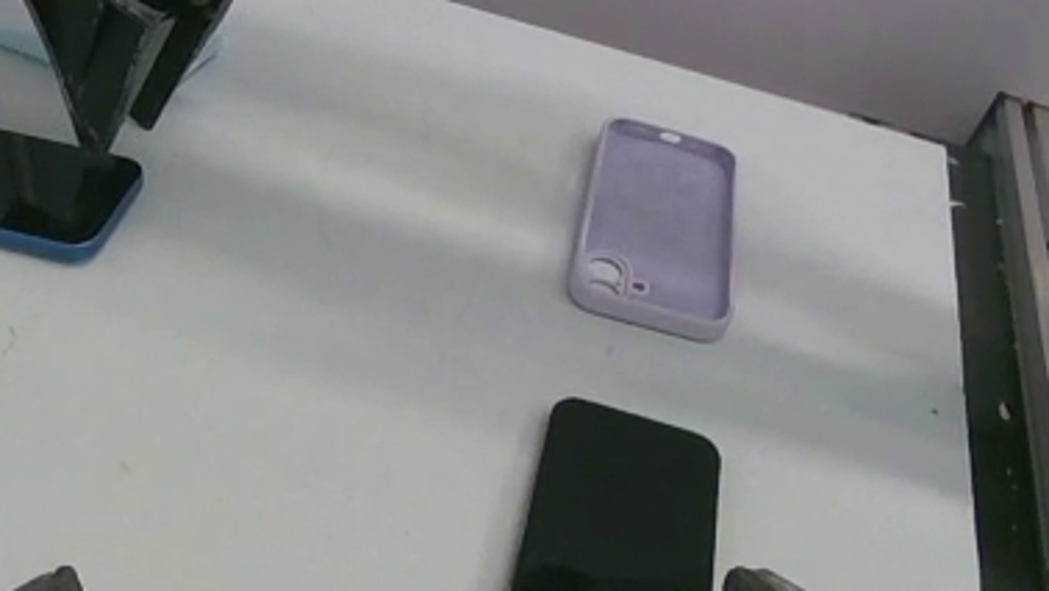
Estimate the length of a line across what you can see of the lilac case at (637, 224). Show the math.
True span ≈ 7.3 cm
Endpoints: (586, 213), (730, 244)
Span in the image = √((730 - 586)² + (244 - 213)²) = 147 px
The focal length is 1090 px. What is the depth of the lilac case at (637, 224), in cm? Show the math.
Distance = focal length · true span / span in the image = 1090 · 7.3 / 147 = 54.1 cm
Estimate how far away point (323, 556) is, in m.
0.385
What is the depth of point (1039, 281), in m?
0.557
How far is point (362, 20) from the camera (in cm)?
63.4
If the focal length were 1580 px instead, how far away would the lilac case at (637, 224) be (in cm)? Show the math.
Distance = focal length · true span / span in the image = 1580 · 7.3 / 147 = 78.5 cm
